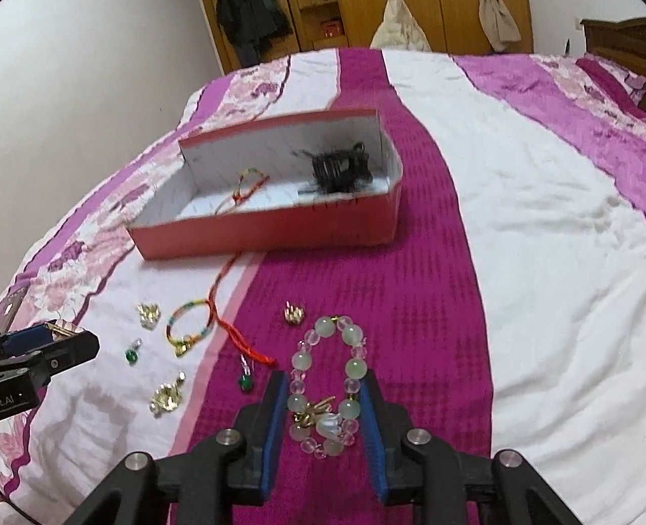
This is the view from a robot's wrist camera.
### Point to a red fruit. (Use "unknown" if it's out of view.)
unknown

### depth of the surface at <273, 345>
Reply in plain English.
19.8 cm from the camera.

### Point to a gold brooch, then give the depth in centimetres. (Use "unknown" if it's out of view.)
<168, 397>, 18.0 cm

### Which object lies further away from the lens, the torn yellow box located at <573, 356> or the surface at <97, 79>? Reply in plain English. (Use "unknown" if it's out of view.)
unknown

